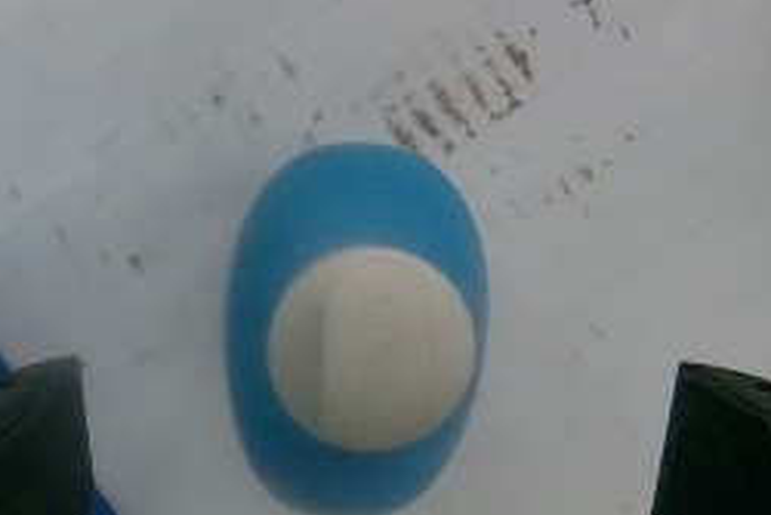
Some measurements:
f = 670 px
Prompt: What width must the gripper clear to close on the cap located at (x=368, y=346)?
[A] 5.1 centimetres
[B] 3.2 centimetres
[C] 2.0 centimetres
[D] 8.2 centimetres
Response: B

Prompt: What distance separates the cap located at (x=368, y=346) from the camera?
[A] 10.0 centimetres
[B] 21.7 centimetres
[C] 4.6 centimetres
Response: A

